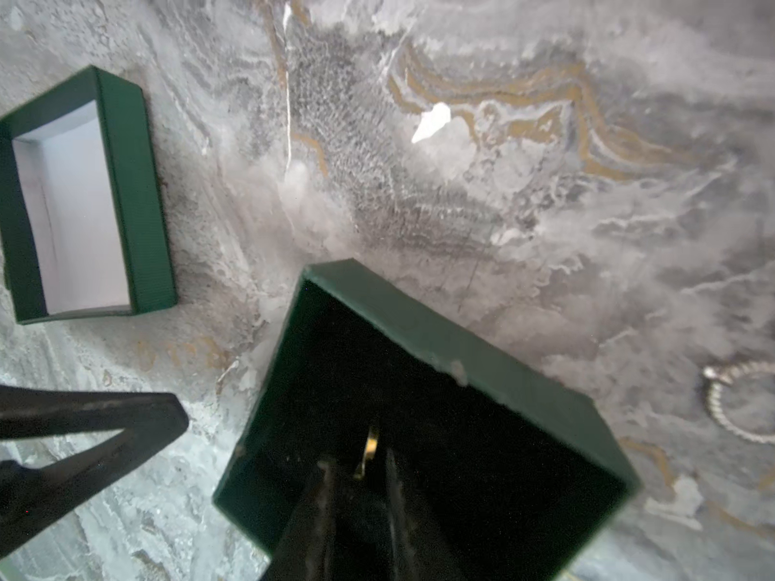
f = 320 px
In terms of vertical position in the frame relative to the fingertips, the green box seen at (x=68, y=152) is further up.
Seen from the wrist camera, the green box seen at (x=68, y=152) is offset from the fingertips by 5.7 inches to the left.
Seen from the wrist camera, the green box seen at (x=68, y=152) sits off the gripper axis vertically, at 2.8 inches up.
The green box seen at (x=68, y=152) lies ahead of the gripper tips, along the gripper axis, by 4.0 inches.
